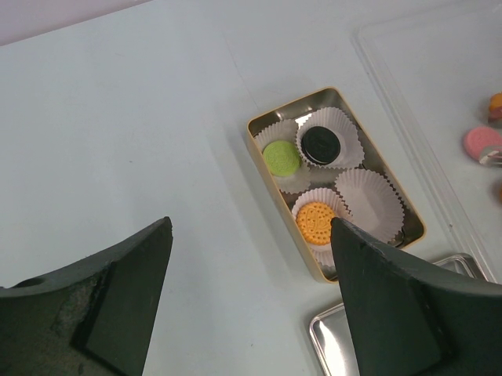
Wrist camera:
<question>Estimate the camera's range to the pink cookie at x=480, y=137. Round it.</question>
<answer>roughly 37 centimetres</answer>
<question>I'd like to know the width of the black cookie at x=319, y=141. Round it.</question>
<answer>roughly 5 centimetres</answer>
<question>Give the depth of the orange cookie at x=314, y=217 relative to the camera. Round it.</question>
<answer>roughly 33 centimetres</answer>
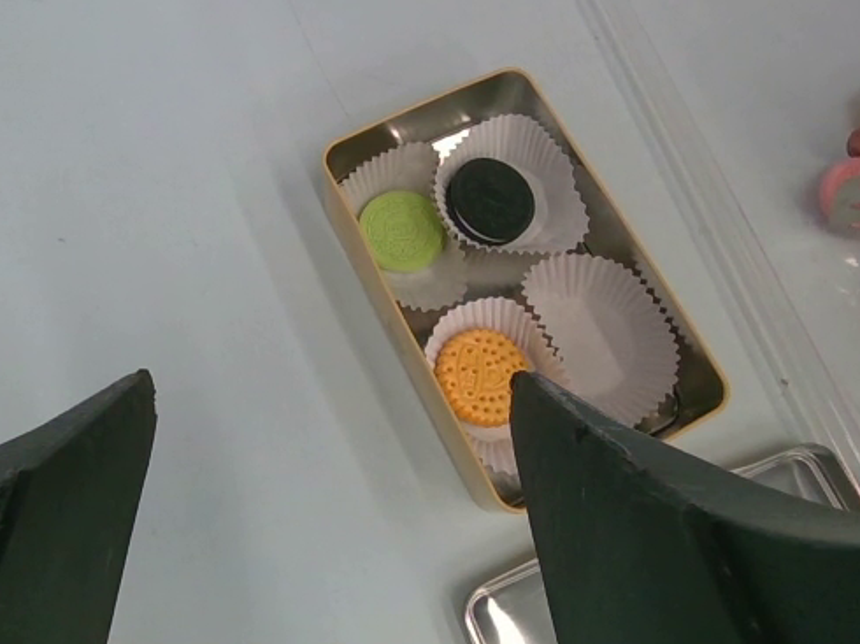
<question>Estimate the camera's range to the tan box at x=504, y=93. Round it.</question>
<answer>roughly 35 centimetres</answer>
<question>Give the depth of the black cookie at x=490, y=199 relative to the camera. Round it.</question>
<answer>roughly 35 centimetres</answer>
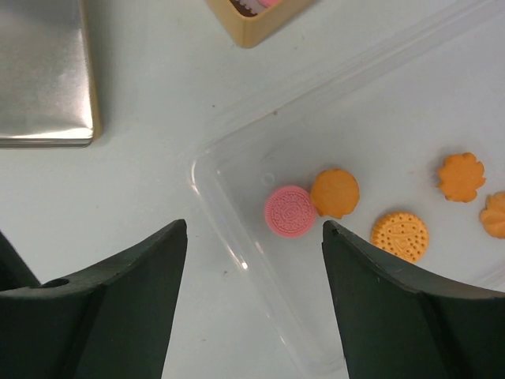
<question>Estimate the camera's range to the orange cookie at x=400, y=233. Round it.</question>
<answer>roughly 26 centimetres</answer>
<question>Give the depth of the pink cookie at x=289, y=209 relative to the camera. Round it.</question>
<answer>roughly 26 centimetres</answer>
